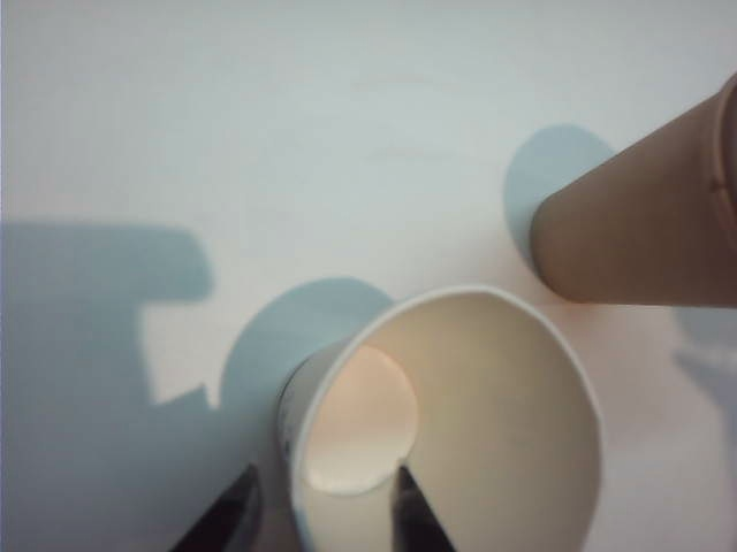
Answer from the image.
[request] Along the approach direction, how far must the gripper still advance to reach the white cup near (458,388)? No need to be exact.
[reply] Close to 7 cm.
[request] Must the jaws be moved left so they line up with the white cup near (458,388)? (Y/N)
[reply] N
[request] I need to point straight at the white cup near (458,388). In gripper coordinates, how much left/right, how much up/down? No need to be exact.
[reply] Move 3 cm right and 3 cm down.
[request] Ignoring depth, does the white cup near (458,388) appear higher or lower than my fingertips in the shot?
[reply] The white cup near (458,388) is higher in the shot.
